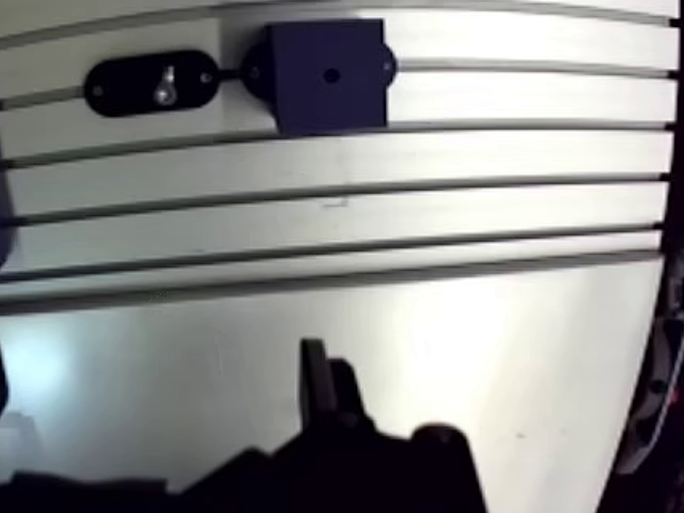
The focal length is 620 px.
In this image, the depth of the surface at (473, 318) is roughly 21.7 inches.
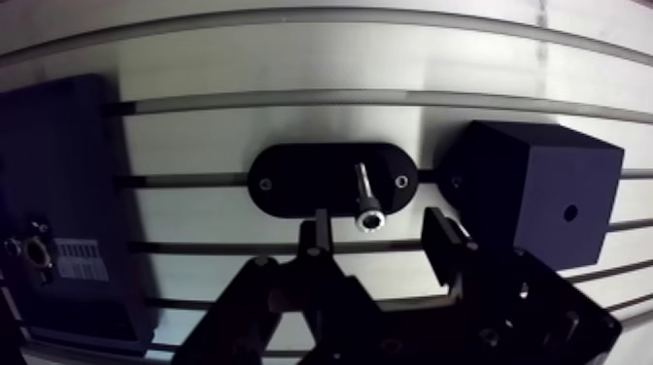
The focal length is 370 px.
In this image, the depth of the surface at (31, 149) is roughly 8.5 inches.
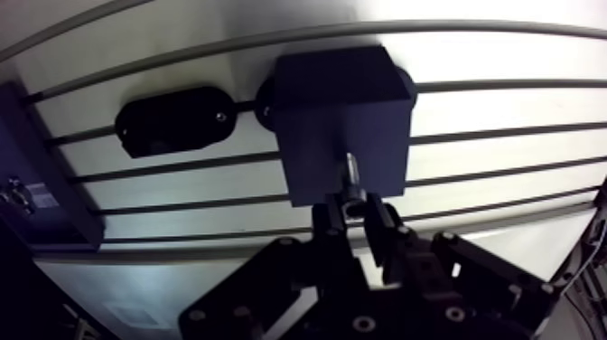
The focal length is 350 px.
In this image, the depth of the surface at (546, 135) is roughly 10.4 inches.
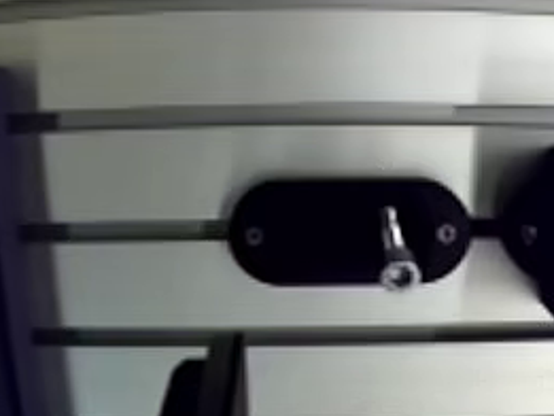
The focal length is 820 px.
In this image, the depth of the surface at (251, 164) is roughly 13.8 inches.
